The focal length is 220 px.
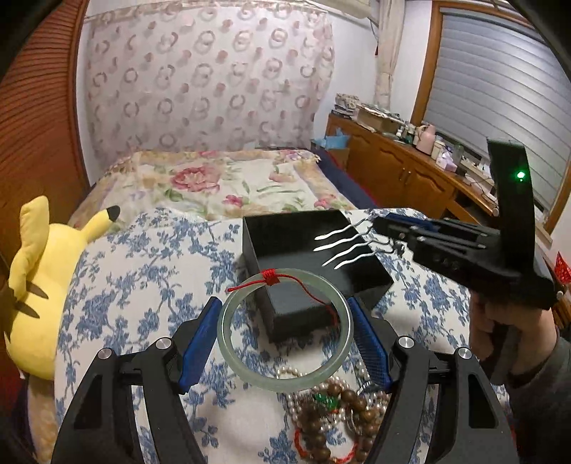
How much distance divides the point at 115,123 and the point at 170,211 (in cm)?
153.8

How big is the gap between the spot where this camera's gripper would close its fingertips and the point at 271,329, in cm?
6.5

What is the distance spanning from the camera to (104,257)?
0.754 feet

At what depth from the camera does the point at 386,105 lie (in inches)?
65.27

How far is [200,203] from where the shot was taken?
813 mm

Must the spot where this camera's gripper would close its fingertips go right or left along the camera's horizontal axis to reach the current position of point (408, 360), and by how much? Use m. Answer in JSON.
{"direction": "right", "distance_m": 0.045}

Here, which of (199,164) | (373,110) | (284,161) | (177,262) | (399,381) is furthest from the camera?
(373,110)

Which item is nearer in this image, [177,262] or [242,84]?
[177,262]

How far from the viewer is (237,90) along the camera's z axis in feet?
5.114

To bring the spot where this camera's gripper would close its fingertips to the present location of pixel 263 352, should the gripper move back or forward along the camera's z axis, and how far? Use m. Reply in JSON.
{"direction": "forward", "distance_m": 0.059}

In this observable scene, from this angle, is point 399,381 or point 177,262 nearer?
point 399,381

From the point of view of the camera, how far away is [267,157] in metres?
1.279

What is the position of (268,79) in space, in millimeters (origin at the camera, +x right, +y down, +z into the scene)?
(-152, -1469, 1564)

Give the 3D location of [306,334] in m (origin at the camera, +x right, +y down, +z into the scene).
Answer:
(0.021, 0.093, 0.209)

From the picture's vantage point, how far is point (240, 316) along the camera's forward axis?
8.43 inches

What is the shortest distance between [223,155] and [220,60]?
3.358ft

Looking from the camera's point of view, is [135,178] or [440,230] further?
[135,178]

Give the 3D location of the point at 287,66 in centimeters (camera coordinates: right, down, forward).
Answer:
(1.7, -159.5, 150.9)

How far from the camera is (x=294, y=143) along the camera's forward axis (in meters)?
2.082

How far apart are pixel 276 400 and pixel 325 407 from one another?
0.043 meters

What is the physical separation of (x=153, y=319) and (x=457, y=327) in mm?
391

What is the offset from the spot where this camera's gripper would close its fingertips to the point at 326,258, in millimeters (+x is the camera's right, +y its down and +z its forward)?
(42, -19, 90)

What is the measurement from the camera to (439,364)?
6.1 centimetres

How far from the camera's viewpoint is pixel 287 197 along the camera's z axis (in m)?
0.953

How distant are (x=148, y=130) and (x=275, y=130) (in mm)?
1198

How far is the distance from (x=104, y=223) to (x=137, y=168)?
2.190ft

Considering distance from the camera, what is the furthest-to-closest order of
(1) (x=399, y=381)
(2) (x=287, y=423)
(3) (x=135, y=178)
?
(3) (x=135, y=178) → (2) (x=287, y=423) → (1) (x=399, y=381)
